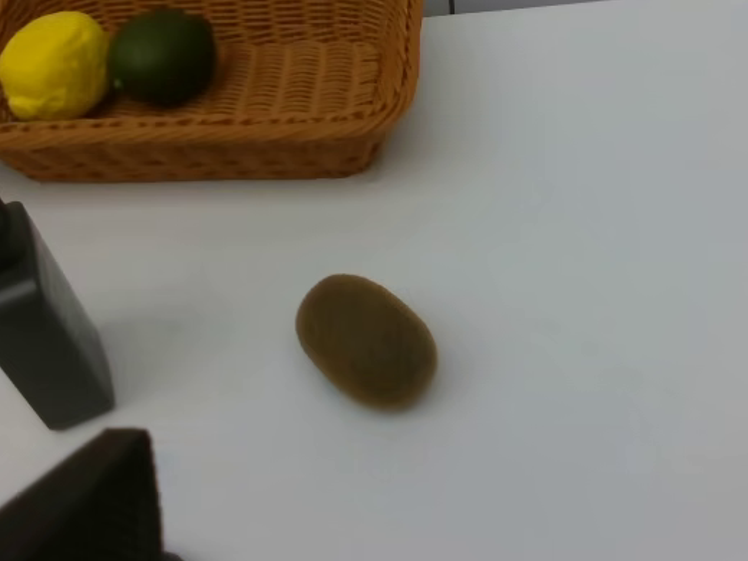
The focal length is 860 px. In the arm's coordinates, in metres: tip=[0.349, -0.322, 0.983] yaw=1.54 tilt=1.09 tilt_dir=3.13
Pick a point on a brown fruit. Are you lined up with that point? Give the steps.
Brown fruit: pixel (367, 341)
Where the gripper would land if lowered vertically: below the picture
Gap right in the picture: about -0.046 m
Gap up in the picture: about 0.185 m
Picture right, in the arm's axes = (cos(yaw), sin(yaw)) = (cos(1.54), sin(1.54)) = (0.031, 1.000)
Picture up, in the arm's axes = (-sin(yaw), cos(yaw)) = (-1.000, 0.031)
Move = gap right * picture right + gap up * picture up = -0.046 * (0.031, 1.000) + 0.185 * (-1.000, 0.031) = (-0.186, -0.040) m
Target = tip + move = (0.349, -0.322) + (-0.186, -0.040) = (0.163, -0.362) m
Length of the move = sqrt((-0.186)^2 + (-0.040)^2) = 0.190 m
Lined up (within 0.02 m)? 0.190 >= 0.02, so no
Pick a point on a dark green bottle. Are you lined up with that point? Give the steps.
Dark green bottle: pixel (29, 317)
Where the gripper would land if lowered vertically: below the picture
Gap right in the picture: about -0.187 m
Gap up in the picture: about 0.169 m
Picture right, in the arm's axes = (cos(yaw), sin(yaw)) = (cos(1.54), sin(1.54)) = (0.031, 1.000)
Picture up, in the arm's axes = (-sin(yaw), cos(yaw)) = (-1.000, 0.031)
Move = gap right * picture right + gap up * picture up = -0.187 * (0.031, 1.000) + 0.169 * (-1.000, 0.031) = (-0.175, -0.182) m
Target = tip + move = (0.349, -0.322) + (-0.175, -0.182) = (0.174, -0.504) m
Length of the move = sqrt((-0.175)^2 + (-0.182)^2) = 0.252 m
Lined up (within 0.02 m)? 0.252 >= 0.02, so no
